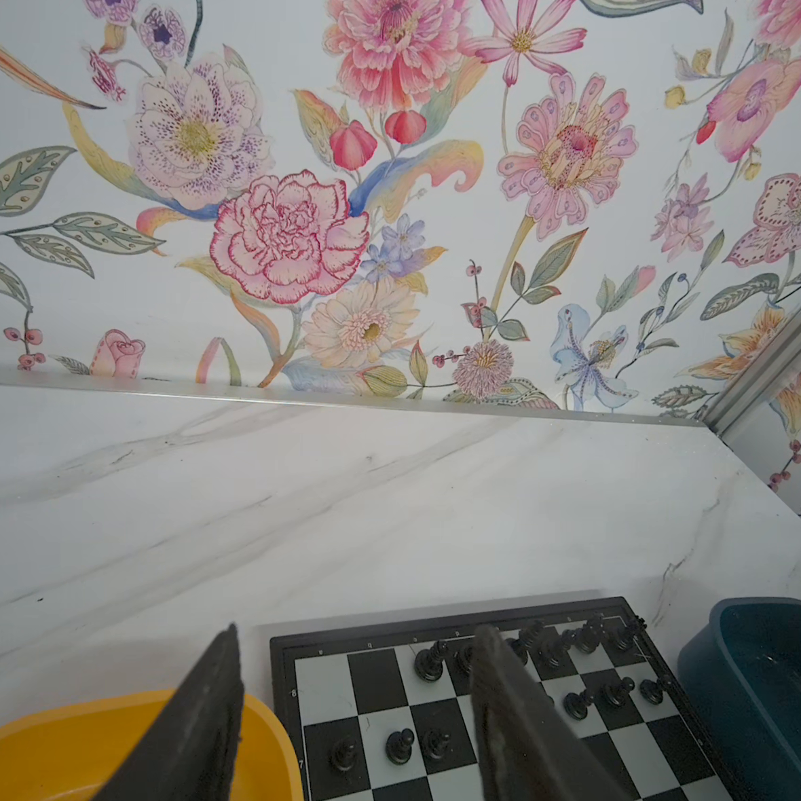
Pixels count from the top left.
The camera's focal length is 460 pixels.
Input: Sweeping your eyes across from the right edge, would the yellow tray at (x=36, y=768) be seen before or after the midpoint?
Output: after
Input: If the camera were level and pointing due south, would the yellow tray at (x=36, y=768) be toward the west or east?
Output: east
